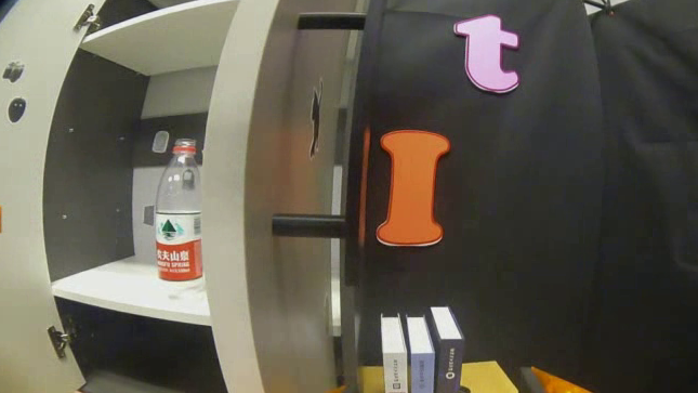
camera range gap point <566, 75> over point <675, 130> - 241 mm
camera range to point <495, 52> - 872 mm
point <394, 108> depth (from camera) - 860 mm
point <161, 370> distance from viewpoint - 492 mm
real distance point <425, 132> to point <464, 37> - 388 mm
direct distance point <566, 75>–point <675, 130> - 395 mm
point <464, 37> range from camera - 880 mm
